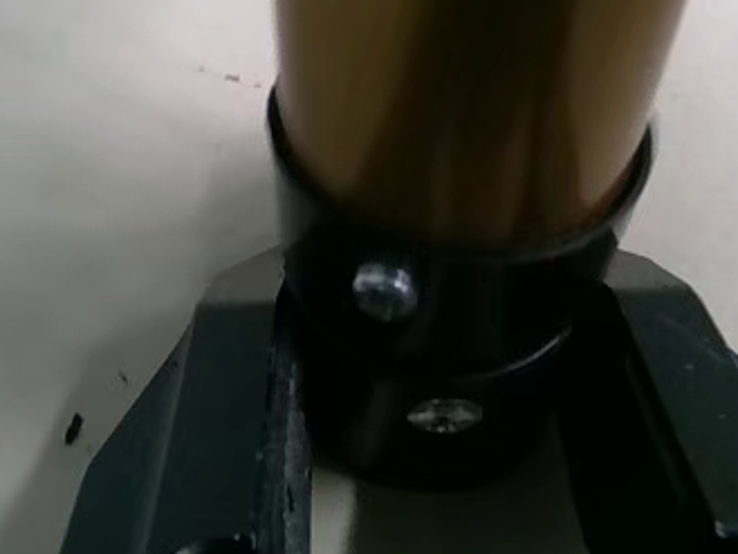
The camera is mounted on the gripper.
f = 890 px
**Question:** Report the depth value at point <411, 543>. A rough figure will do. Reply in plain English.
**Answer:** Maybe 9 centimeters.

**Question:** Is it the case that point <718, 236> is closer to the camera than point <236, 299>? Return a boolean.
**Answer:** false

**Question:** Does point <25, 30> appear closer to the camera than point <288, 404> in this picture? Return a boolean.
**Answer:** false

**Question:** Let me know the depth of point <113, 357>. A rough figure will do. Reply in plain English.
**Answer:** Maybe 10 centimeters.

